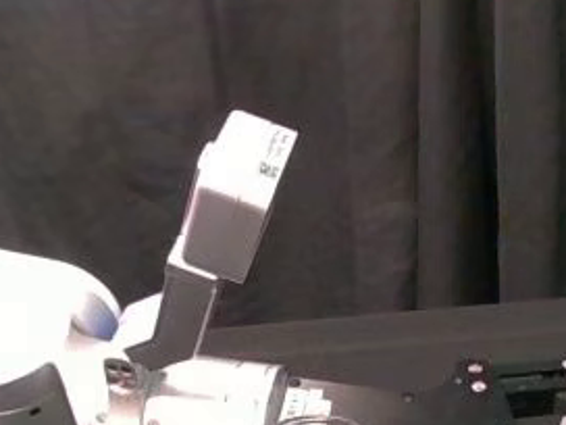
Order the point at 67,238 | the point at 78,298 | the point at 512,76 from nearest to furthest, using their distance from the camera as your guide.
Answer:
the point at 78,298, the point at 512,76, the point at 67,238

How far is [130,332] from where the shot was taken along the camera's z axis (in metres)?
0.323

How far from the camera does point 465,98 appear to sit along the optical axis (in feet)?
3.118

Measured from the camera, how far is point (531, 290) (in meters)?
0.862

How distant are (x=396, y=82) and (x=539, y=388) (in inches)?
29.81

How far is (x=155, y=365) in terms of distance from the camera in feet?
1.043

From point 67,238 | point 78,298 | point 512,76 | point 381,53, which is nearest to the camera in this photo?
point 78,298

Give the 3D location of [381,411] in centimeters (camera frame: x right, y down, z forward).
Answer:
(4.1, 8.2, 34.0)

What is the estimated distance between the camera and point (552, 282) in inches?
33.45

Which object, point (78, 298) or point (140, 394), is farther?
point (78, 298)

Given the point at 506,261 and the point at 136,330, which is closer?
the point at 136,330

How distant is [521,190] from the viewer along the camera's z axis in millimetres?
842

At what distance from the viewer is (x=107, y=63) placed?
1179 mm

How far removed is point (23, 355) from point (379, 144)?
817 millimetres

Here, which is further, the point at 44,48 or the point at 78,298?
the point at 44,48

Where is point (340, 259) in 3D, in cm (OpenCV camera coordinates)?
(8.5, 7.0, 122.6)

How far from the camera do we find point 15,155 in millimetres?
1233

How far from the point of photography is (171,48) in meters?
1.159

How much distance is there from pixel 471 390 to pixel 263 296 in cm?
92.7

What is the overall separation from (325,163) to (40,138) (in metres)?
0.429

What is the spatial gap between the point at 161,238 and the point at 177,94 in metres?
0.220

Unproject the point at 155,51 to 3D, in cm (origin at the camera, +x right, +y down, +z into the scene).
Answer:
(-18.2, -22.9, 116.3)

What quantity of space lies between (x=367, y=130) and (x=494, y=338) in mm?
499
